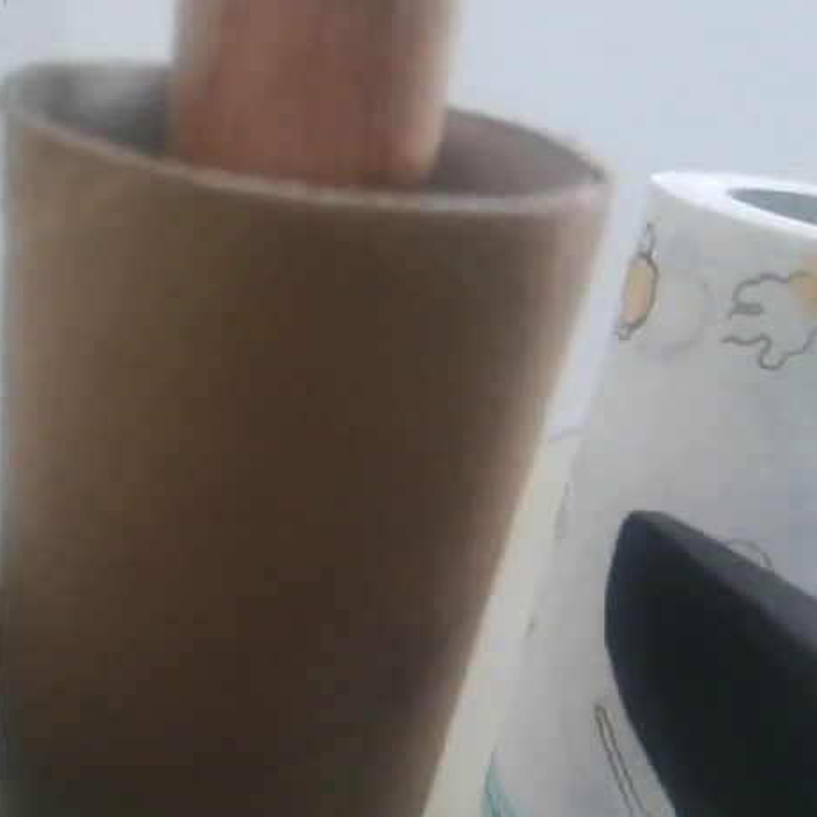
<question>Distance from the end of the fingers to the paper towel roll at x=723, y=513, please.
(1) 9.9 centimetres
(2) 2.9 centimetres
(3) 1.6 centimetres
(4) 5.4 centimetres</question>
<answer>1</answer>
